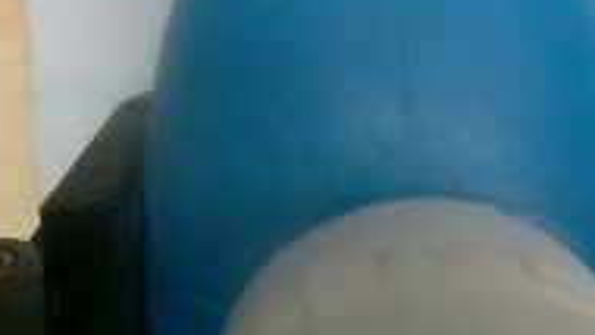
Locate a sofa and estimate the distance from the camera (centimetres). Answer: Sofa not visible.
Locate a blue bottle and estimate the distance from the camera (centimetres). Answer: <396, 92>, 6.9 cm
